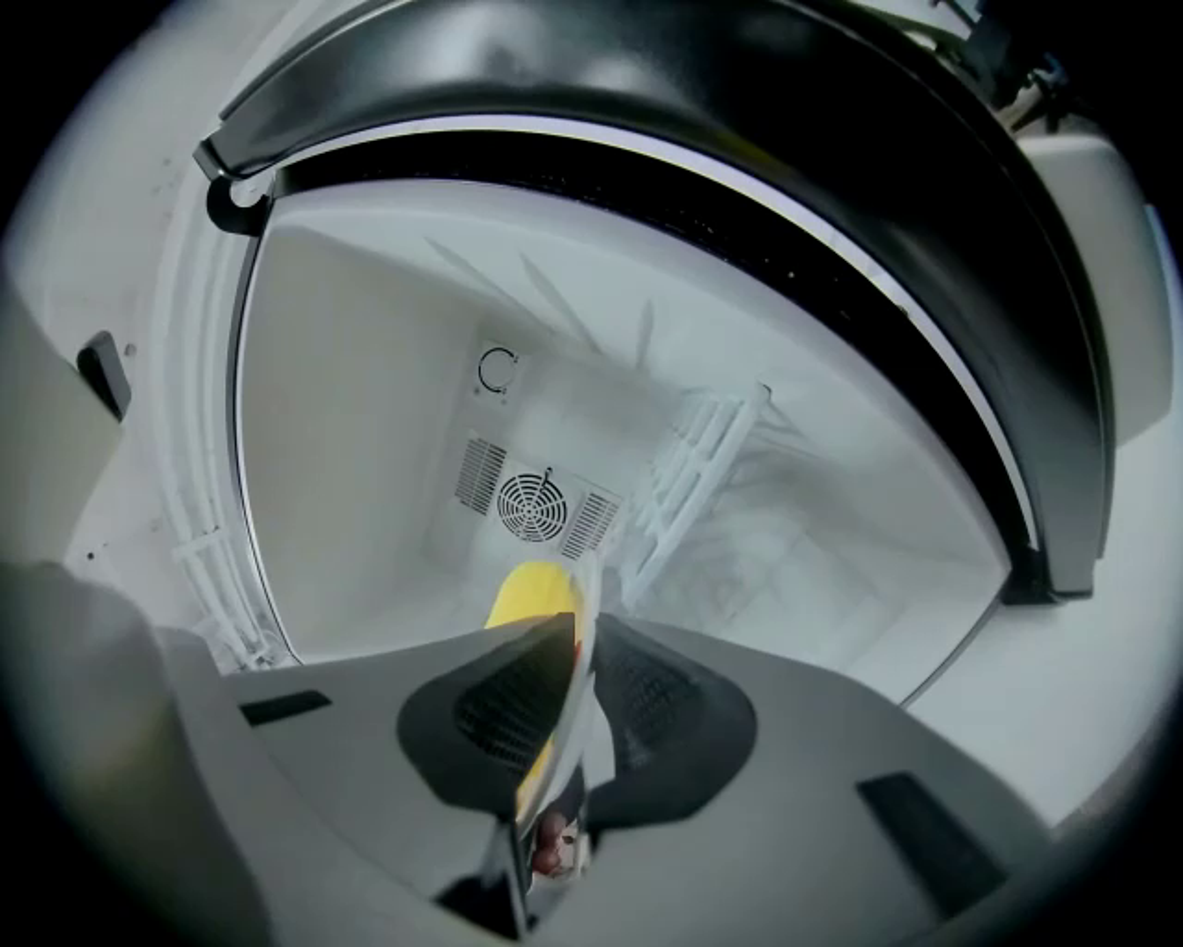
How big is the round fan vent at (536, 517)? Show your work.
Actual span ≈ 8.2 cm
Edges: (516, 475), (548, 540)
Span in the image = sqrt((548 - 516)^2 + (540 - 475)^2) = 72 px
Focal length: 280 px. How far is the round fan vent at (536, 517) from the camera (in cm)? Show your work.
Depth = focal length * actual span / span in the image = 280 * 8.2 / 72 = 31.9 cm
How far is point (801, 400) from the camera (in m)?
0.08
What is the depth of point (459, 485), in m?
0.32
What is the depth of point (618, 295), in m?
0.08
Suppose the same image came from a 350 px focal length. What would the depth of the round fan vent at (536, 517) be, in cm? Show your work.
Depth = focal length * actual span / span in the image = 350 * 8.2 / 72 = 39.9 cm
